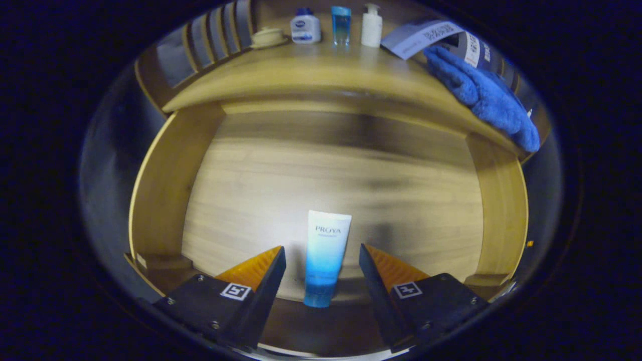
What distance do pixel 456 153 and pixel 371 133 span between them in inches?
7.60

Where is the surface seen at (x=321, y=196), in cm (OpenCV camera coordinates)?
(-0.4, 1.3, 20.7)

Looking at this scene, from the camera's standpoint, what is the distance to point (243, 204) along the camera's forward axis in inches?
7.85

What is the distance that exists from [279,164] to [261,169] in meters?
0.03

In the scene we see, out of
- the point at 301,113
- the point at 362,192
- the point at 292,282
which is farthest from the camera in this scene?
the point at 301,113

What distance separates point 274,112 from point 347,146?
0.16m

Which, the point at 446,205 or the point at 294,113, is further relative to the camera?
the point at 294,113

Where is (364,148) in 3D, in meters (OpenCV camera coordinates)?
(0.059, -0.066, 0.236)

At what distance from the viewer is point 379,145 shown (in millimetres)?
240

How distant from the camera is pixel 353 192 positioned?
210mm

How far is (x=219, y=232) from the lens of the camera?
18.2cm

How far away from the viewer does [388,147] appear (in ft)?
0.79

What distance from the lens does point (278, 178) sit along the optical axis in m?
0.21

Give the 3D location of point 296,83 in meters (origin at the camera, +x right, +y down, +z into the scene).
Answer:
(-0.026, -0.107, 0.118)

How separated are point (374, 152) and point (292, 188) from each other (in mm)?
135

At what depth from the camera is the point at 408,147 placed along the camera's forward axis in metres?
0.24

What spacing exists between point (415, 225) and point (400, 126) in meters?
0.20

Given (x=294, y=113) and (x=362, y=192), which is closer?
(x=362, y=192)

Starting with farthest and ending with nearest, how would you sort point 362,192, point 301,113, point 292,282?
point 301,113 > point 362,192 > point 292,282

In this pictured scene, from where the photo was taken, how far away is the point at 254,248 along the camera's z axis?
178 millimetres

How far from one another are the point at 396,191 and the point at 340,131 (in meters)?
0.13

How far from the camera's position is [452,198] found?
0.21 metres
